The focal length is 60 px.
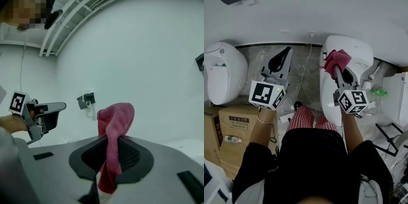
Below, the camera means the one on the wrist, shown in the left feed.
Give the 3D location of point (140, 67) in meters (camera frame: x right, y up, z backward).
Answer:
(0.275, 0.261, -0.391)

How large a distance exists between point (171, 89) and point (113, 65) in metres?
0.499

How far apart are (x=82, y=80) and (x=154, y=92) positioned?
0.770 meters

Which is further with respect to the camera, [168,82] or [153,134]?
[153,134]

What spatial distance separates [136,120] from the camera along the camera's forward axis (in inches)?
17.57

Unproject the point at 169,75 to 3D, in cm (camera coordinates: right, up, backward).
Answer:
(44.0, 18.4, -27.2)

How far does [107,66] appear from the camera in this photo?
0.561 m

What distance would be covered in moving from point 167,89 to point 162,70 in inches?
5.44

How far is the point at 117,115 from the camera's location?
10.2cm

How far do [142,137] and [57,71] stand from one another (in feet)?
6.449

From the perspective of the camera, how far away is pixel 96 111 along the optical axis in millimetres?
697

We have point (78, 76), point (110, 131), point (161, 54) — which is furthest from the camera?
point (78, 76)

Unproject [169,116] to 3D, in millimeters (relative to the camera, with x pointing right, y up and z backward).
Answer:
(455, -101, -292)

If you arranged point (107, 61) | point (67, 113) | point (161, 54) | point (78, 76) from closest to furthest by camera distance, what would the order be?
point (161, 54)
point (107, 61)
point (78, 76)
point (67, 113)

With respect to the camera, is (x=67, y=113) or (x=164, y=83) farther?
(x=67, y=113)

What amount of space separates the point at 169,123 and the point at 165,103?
0.496ft

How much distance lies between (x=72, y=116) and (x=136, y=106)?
963 mm

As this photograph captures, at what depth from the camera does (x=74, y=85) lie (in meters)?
0.916

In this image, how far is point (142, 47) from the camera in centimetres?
35.3

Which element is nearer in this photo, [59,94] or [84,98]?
[84,98]

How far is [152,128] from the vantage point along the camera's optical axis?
0.372 meters

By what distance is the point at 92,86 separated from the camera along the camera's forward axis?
0.694m

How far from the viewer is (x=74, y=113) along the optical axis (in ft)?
3.202
